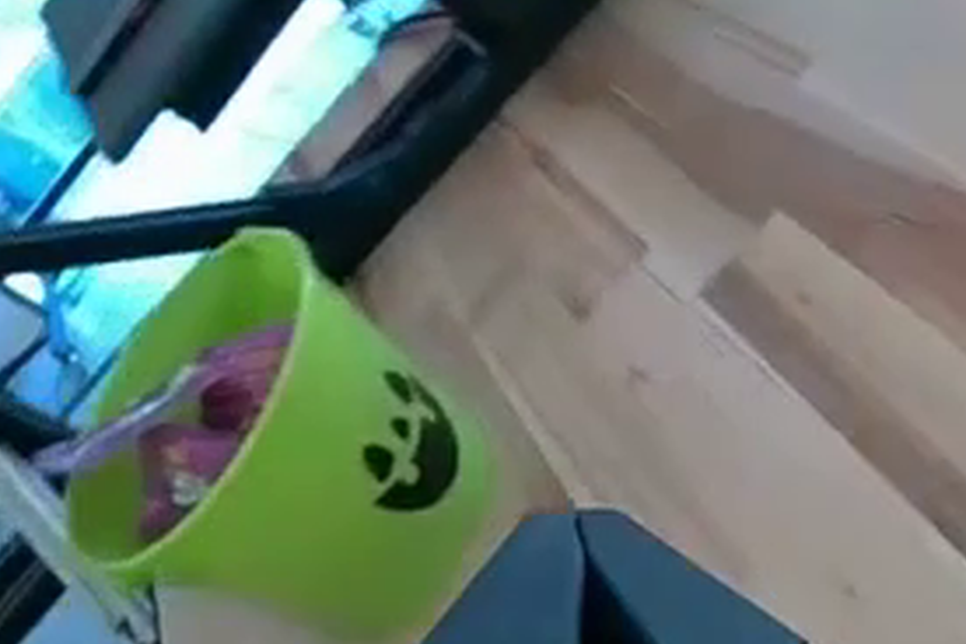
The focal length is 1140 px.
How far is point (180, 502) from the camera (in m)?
0.421
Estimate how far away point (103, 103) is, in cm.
93.6
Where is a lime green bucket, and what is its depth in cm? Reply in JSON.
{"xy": [341, 512], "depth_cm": 41.3}
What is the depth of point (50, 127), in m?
3.116
